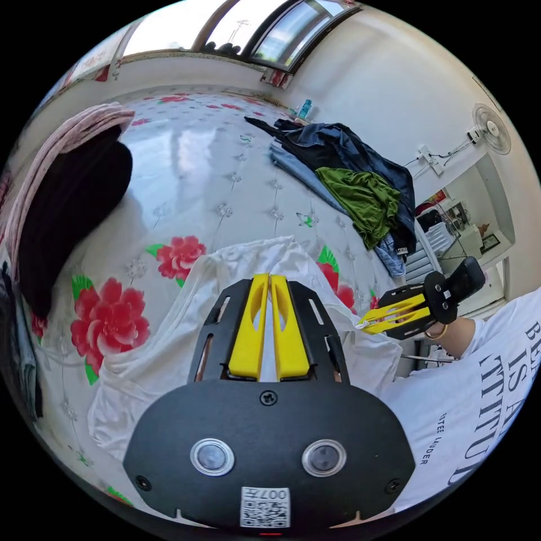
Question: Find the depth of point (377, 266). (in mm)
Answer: Approx. 481 millimetres

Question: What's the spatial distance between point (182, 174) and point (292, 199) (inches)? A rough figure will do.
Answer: Approx. 12 inches

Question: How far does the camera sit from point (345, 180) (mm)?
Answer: Approx. 542 millimetres

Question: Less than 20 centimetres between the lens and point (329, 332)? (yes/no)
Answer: Yes

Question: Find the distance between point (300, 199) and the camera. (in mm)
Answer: Approx. 430 millimetres

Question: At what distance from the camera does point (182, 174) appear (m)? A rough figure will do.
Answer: Approx. 0.29 metres

